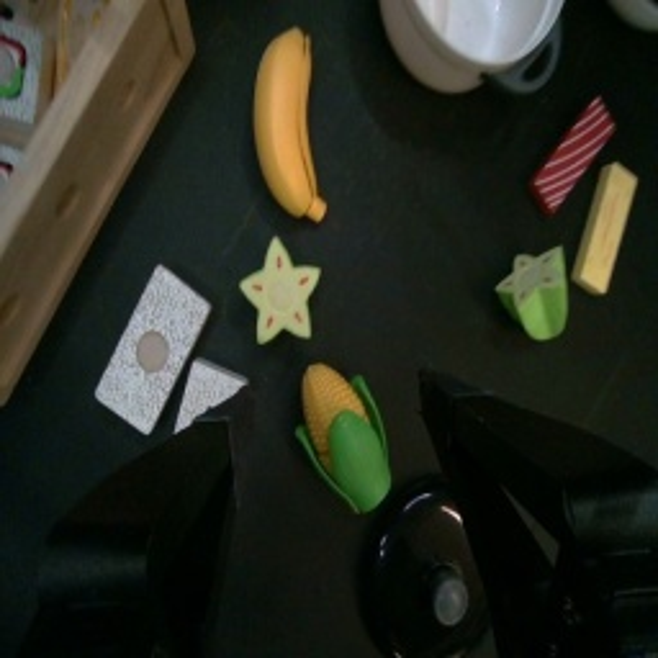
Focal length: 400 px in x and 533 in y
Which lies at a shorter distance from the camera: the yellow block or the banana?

banana

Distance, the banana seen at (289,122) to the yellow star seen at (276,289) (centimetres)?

7.6

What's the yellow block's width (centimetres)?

3.0

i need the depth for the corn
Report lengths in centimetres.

24.4

